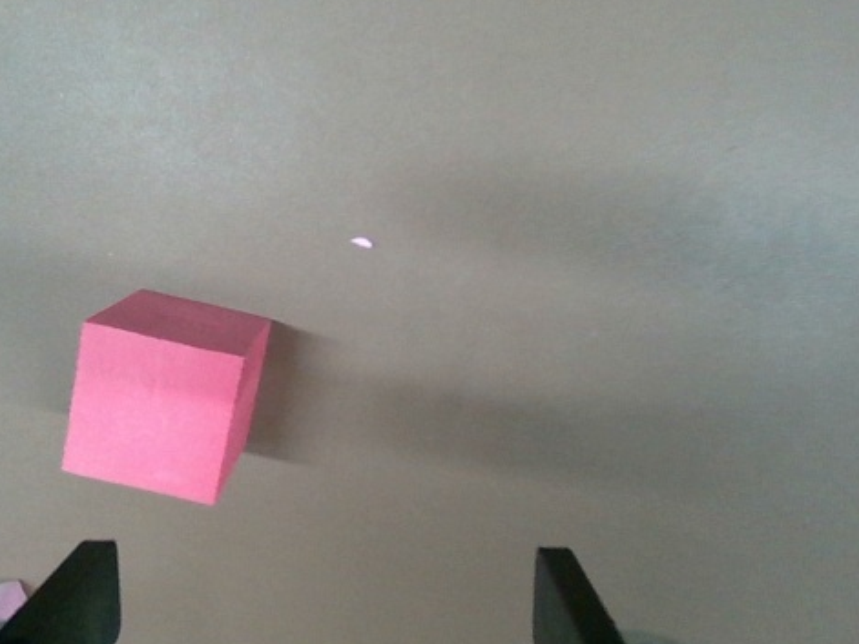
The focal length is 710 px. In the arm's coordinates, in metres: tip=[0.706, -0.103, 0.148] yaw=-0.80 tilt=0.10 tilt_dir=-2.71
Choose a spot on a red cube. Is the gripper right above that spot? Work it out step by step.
Red cube: at (166, 393)
Spot straight below the gripper: (360, 394)
Offset right in the picture ~ -0.067 m
Offset up in the picture ~ 0.019 m
Picture right, in the arm's axes = (cos(yaw), sin(yaw)) = (cos(-0.80), sin(-0.80)) = (0.697, -0.717)
Picture up, in the arm's axes = (-sin(yaw), cos(yaw)) = (0.717, 0.697)
Move = offset right * picture right + offset up * picture up = -0.067 * (0.697, -0.717) + 0.019 * (0.717, 0.697) = (-0.033, 0.061) m
Target = tip + move = (0.706, -0.103) + (-0.033, 0.061) = (0.673, -0.042) m
Length of the move = sqrt((-0.033)**2 + 0.061**2) = 0.069 m
Lined up (within 0.02 m)? 0.069 >= 0.02, so no
